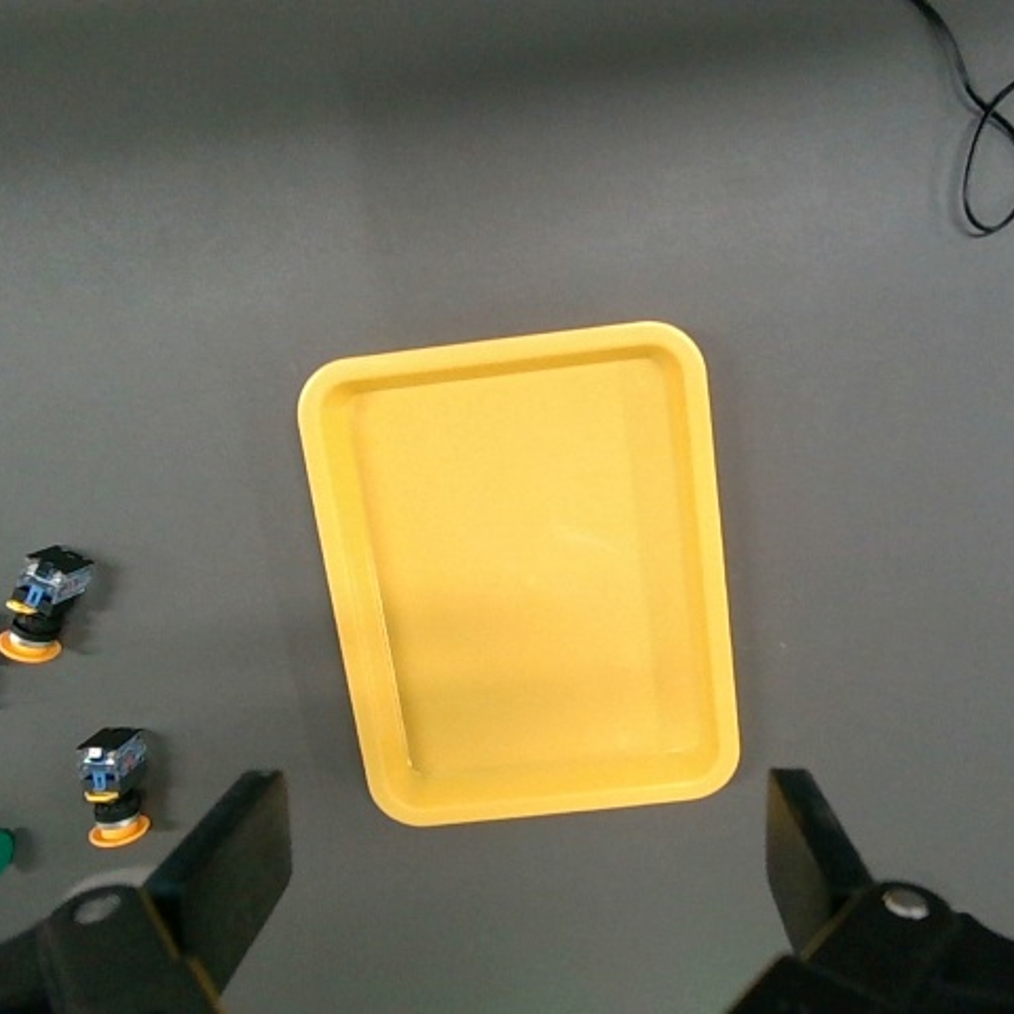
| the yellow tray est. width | 26 cm. |
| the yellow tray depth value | 56 cm. |
